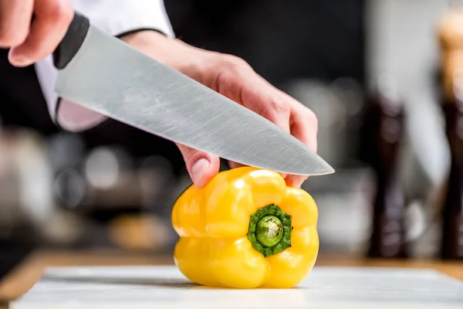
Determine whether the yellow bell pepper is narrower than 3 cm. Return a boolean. false
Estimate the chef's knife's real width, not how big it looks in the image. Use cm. 4.0 cm
